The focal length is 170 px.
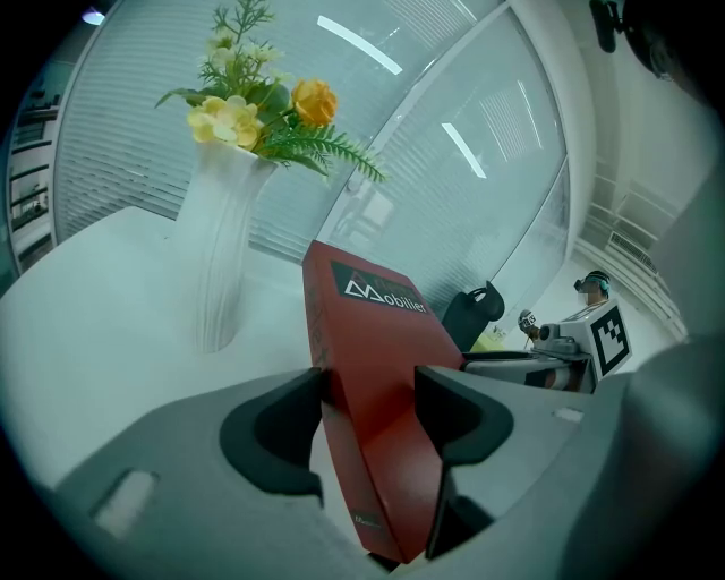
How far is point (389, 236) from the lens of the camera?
0.58m

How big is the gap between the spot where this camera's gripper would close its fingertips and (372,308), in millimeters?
40

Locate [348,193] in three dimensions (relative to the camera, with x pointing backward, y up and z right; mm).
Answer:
(-442, 266, -43)

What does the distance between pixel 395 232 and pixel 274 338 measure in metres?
0.50

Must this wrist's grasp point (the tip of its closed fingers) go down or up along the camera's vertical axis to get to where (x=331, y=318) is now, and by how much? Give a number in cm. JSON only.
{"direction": "up", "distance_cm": 3.4}

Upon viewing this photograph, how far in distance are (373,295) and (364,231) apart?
0.45 m

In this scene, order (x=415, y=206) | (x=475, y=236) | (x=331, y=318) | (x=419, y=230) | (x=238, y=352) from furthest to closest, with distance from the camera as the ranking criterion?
(x=475, y=236) > (x=419, y=230) > (x=415, y=206) > (x=238, y=352) > (x=331, y=318)

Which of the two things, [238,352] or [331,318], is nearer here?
[331,318]

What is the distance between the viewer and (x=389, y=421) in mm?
74

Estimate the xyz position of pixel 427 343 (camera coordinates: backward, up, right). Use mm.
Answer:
(-128, -45, 51)

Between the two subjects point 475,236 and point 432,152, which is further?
point 475,236

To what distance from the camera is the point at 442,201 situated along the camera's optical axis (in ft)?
1.84

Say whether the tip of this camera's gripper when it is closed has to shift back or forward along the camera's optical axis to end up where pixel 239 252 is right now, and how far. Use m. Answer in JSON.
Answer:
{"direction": "forward", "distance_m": 0.041}

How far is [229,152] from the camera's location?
85 mm

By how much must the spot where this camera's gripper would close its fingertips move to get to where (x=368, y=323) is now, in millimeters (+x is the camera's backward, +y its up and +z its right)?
(-2, 30, -5)

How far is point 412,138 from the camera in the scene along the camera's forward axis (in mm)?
405

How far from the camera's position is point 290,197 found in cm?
40.7

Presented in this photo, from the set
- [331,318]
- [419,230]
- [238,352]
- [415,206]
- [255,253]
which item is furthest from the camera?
[419,230]

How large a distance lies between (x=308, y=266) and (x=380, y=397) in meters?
0.10

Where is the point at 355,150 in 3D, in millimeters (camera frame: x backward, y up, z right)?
(-119, 115, -7)

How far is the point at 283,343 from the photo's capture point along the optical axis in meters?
0.26

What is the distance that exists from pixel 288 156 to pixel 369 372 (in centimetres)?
18.0

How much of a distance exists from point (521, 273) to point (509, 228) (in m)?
0.70

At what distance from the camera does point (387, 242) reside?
596 mm

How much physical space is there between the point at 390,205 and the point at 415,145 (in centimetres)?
20.7

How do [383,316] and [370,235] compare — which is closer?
[383,316]

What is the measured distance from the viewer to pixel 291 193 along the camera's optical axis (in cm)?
40.1
